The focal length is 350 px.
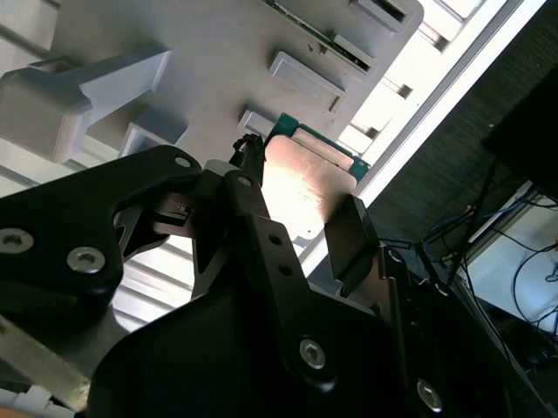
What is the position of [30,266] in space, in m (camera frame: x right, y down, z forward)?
(-0.044, 0.011, 0.060)

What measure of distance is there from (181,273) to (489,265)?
1.239 meters

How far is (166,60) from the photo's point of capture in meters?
0.250

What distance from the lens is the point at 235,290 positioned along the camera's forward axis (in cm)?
8.0

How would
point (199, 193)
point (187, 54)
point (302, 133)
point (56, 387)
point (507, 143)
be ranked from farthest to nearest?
point (507, 143), point (187, 54), point (302, 133), point (199, 193), point (56, 387)

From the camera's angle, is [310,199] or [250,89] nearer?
[310,199]

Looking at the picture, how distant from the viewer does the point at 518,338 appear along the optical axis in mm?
1549

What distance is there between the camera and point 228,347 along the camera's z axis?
6.7 centimetres

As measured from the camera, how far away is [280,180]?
0.151m

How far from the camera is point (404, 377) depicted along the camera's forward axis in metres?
0.070

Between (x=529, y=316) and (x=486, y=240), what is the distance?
47.5 cm

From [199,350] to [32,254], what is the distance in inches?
1.38

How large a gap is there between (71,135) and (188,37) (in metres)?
0.141

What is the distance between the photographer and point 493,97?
1064 millimetres

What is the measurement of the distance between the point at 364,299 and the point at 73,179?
89 millimetres

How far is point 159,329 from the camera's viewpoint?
2.52 inches

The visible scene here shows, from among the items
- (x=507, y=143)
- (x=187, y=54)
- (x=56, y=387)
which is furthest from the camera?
(x=507, y=143)

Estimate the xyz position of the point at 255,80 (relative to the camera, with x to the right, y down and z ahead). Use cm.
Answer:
(-1.7, -9.4, 25.7)

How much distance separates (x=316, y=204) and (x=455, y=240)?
4.177 ft

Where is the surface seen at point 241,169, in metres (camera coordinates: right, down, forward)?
(-0.014, -0.014, 0.127)

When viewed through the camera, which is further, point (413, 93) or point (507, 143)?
point (507, 143)

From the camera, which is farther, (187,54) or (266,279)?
(187,54)

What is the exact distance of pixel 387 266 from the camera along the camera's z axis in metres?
0.111
